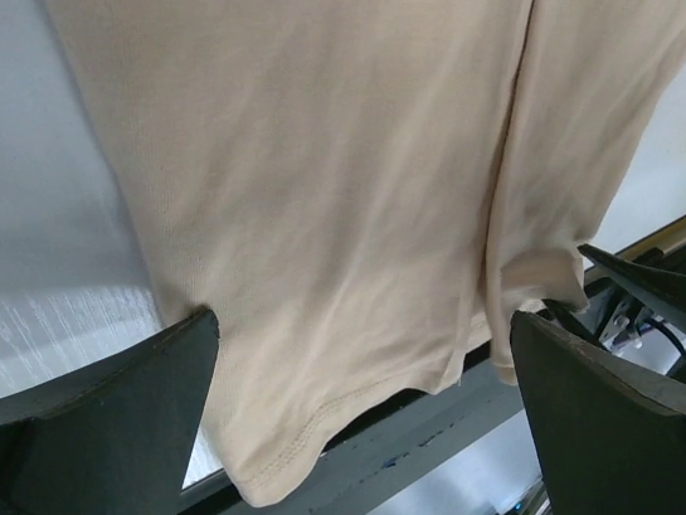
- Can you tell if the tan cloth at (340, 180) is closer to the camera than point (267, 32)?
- no
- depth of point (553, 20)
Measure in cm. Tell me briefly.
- In this image, the depth of point (553, 20) is roughly 16.8 centimetres.
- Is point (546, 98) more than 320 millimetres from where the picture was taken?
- no
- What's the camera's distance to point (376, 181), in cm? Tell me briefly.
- Seen from the camera, point (376, 181) lies at a depth of 17.2 centimetres.
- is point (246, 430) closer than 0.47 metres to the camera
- yes
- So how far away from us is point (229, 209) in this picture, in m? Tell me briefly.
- Measured from the camera, point (229, 209) is 0.147 metres away.
